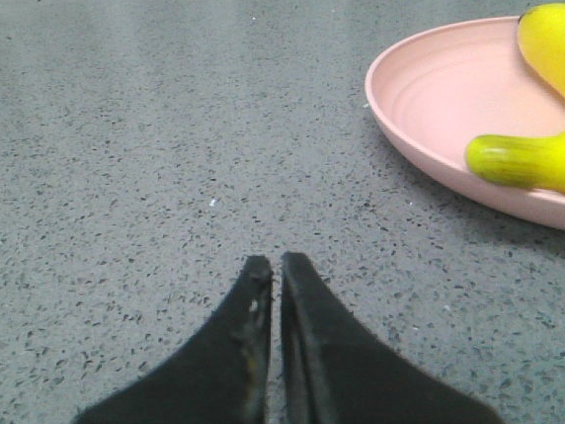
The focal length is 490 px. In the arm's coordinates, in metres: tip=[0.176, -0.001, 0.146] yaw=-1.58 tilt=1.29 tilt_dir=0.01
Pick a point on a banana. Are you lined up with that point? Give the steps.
Banana: at (540, 159)
Spot straight below the gripper: (274, 400)
Error right in the image ≈ 0.087 m
Error up in the image ≈ 0.059 m
Image right, in the arm's axes = (cos(yaw), sin(yaw)) = (cos(-1.58), sin(-1.58)) = (-0.009, -1.000)
Image up, in the arm's axes = (-sin(yaw), cos(yaw)) = (1.000, -0.009)
Move = error right × image right + error up × image up = 0.087 × (-0.009, -1.000) + 0.059 × (1.000, -0.009) = (0.058, -0.088) m
Target = tip + move = (0.176, -0.001) + (0.058, -0.088) = (0.234, -0.089) m
Distance to move = √(0.058² + (-0.088)²) = 0.105 m
Lined up (within 0.02 m)? 0.105 ≥ 0.02, so no
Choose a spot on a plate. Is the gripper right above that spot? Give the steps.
Plate: at (452, 105)
Spot straight below the gripper: (274, 400)
Error right in the image ≈ 0.099 m
Error up in the image ≈ 0.171 m
Image right, in the arm's axes = (cos(yaw), sin(yaw)) = (cos(-1.58), sin(-1.58)) = (-0.009, -1.000)
Image up, in the arm's axes = (-sin(yaw), cos(yaw)) = (1.000, -0.009)
Move = error right × image right + error up × image up = 0.099 × (-0.009, -1.000) + 0.171 × (1.000, -0.009) = (0.170, -0.101) m
Target = tip + move = (0.176, -0.001) + (0.170, -0.101) = (0.346, -0.102) m
Distance to move = √(0.170² + (-0.101)²) = 0.198 m
Lined up (within 0.02 m)? 0.198 ≥ 0.02, so no
